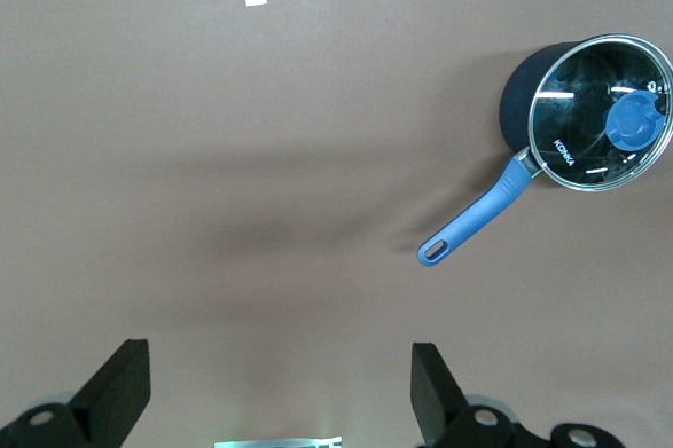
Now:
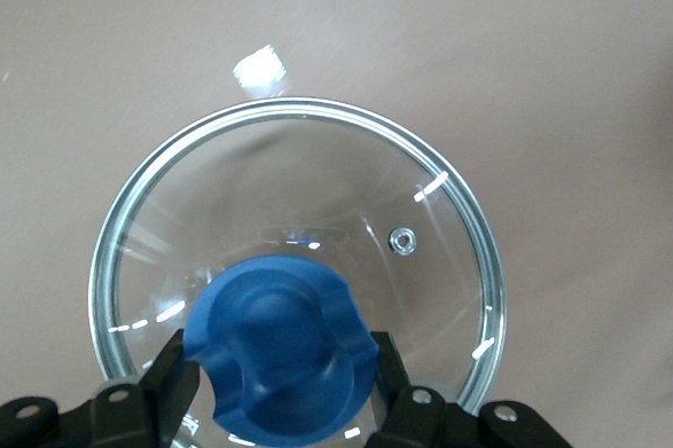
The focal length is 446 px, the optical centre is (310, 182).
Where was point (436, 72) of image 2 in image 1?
[344, 25]
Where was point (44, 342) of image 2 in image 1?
[80, 89]
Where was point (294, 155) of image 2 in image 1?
[255, 37]
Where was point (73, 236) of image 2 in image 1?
[119, 36]
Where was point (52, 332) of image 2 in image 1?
[87, 85]
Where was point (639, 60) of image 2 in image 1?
[447, 60]
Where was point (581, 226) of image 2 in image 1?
[389, 136]
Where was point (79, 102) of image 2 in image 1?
out of view
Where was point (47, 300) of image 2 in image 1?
[91, 66]
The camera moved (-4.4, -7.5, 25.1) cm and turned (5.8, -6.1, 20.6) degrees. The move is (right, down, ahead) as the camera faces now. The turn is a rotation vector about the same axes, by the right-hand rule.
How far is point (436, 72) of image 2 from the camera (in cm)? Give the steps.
Same point in image 1: (344, 25)
Lens distortion: small
With the camera's turn undone = (344, 25) rotated by (-5.8, 6.1, -20.6) degrees = (341, 62)
Shift in x = 341 - 436 = -95 px
Pixels from centre = 341 - 310 = 31 px
Depth = (focal length × move right - pixels from centre × move ahead) / shift = (446 × (-4.4) - 31 × 25.1) / (-95) = (-1962.4 - 778.1) / (-95) = -2740.5 / (-95) = 28.8 cm
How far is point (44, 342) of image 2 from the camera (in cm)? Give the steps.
Same point in image 1: (80, 89)
Lens distortion: small
With the camera's turn undone = (80, 89) rotated by (-5.8, 6.1, -20.6) degrees = (129, 211)
Shift in y = 211 - 342 = -131 px
Pixels from centre = 211 - 182 = 29 px
Depth = (focal length × move down - pixels from centre × move ahead) / shift = (446 × (-7.5) - 29 × 25.1) / (-131) = (-3345 - 727.9) / (-131) = -4072.9 / (-131) = 31.1 cm
